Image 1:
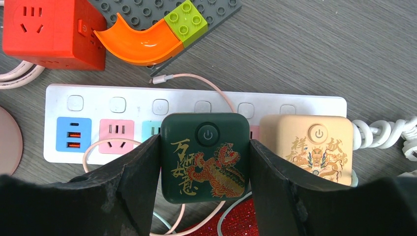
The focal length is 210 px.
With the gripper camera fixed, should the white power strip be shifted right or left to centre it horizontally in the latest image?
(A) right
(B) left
(A)
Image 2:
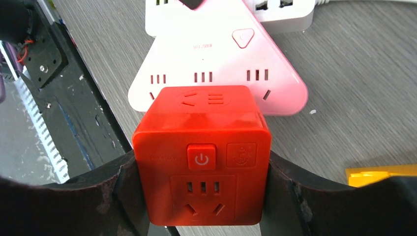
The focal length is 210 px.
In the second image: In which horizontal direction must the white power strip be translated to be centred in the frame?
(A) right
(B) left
(B)
